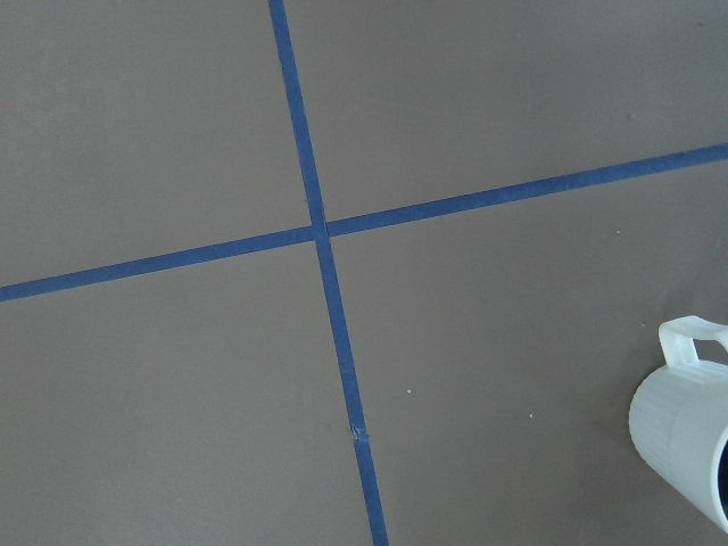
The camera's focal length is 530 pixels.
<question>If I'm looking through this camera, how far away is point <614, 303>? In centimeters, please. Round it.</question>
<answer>34 cm</answer>
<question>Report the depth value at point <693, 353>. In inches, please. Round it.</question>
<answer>13 in</answer>
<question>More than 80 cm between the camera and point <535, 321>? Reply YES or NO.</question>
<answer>NO</answer>
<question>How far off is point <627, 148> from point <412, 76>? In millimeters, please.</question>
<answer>144 mm</answer>
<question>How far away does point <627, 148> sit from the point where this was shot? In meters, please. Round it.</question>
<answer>0.33 m</answer>
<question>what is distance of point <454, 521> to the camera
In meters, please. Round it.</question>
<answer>0.34 m</answer>
